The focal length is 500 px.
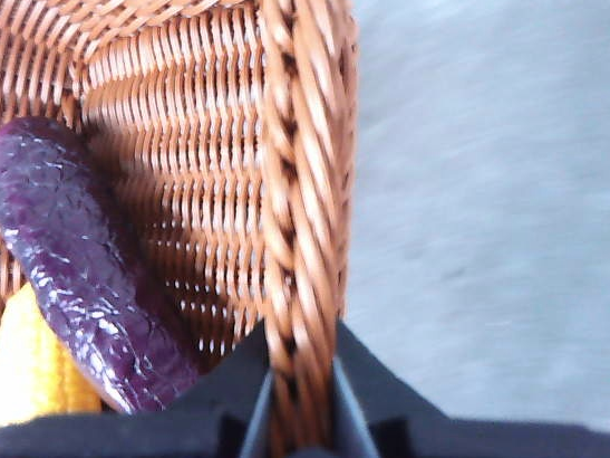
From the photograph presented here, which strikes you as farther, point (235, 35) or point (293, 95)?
point (235, 35)

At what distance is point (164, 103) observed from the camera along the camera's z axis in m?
0.212

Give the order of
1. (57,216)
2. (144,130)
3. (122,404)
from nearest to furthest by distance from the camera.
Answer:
(122,404) < (57,216) < (144,130)

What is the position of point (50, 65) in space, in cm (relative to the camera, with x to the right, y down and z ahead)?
(-12.3, -7.9, 24.3)

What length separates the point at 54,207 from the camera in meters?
0.191

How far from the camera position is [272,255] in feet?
0.359

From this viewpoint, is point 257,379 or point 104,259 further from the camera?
point 104,259

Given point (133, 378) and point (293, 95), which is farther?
point (133, 378)

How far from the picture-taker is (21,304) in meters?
0.207

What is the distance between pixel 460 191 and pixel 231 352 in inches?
8.43

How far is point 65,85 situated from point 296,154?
0.614 feet

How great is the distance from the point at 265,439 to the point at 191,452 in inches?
1.51

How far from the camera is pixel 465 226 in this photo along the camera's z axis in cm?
27.8

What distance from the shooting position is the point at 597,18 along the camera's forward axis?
0.267m

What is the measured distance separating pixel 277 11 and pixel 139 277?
0.115m

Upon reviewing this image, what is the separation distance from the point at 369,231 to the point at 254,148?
0.438 feet

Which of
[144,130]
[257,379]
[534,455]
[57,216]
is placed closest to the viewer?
[534,455]

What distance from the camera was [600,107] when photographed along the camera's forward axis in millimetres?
260

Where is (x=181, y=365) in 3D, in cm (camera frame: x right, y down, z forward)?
(-4.3, 4.8, 17.6)

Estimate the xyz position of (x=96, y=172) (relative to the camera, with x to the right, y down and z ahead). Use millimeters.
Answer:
(-87, -24, 211)

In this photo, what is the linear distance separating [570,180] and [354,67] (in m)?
0.190

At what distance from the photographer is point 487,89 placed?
286 millimetres

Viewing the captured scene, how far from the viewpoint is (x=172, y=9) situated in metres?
0.206
